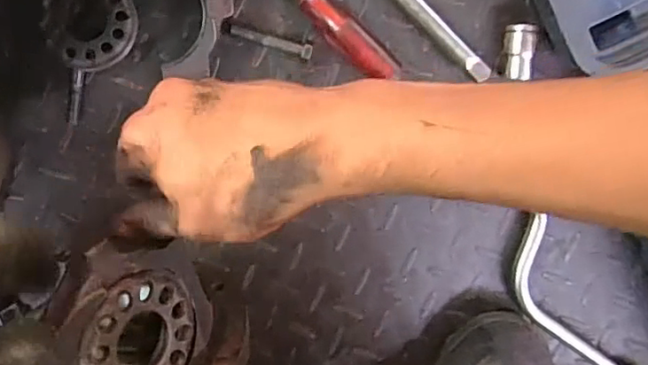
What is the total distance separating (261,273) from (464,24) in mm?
241

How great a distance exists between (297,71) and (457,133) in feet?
0.793

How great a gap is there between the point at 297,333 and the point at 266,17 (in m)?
0.247

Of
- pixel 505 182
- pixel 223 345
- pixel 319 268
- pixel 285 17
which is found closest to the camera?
pixel 505 182

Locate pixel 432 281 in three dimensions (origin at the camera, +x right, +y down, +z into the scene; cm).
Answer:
(8.3, 7.7, 46.7)

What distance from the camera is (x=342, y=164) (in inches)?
7.77

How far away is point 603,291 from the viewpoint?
48.3 centimetres

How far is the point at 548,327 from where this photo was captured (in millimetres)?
462

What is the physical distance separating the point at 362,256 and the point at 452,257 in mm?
71

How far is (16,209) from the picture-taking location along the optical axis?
40.7cm

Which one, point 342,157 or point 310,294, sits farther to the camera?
point 310,294

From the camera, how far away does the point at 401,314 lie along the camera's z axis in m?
0.470

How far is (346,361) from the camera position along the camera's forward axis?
465 mm

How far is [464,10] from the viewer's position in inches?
16.54

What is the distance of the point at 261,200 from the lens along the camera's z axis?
0.712 ft

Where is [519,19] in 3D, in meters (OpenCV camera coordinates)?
(0.138, -0.118, 0.420)

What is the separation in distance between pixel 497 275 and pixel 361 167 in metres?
0.305

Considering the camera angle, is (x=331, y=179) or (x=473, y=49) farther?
(x=473, y=49)

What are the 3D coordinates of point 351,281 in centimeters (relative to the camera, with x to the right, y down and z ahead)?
(2.0, 7.7, 45.5)

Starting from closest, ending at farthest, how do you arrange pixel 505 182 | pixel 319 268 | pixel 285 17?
pixel 505 182 < pixel 285 17 < pixel 319 268

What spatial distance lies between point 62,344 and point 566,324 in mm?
386

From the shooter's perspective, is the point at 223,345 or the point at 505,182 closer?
the point at 505,182

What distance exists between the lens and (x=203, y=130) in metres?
0.227
